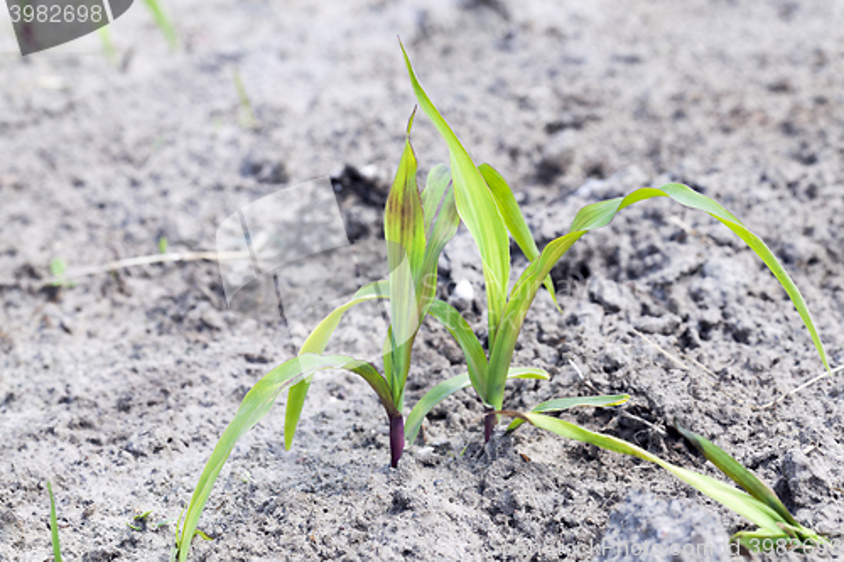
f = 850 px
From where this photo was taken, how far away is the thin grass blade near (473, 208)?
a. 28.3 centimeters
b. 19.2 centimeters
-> a.
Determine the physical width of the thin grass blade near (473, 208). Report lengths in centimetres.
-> 1.2 centimeters
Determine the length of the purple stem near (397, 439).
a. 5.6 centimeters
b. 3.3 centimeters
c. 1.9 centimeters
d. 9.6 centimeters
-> c.
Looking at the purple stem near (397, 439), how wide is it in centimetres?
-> 0.5 centimeters
